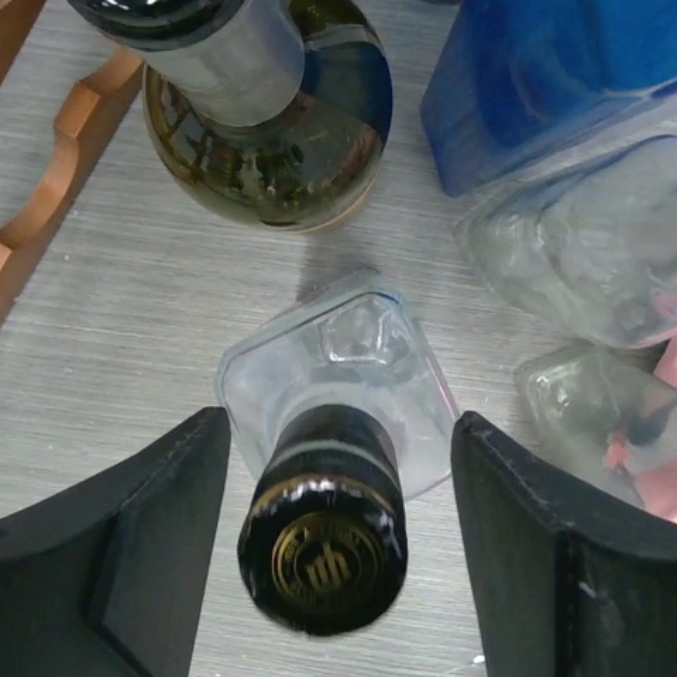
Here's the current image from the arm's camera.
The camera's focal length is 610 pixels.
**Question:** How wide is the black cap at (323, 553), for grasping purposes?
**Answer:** about 2.6 cm

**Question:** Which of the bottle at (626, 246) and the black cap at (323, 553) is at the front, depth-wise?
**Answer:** the black cap

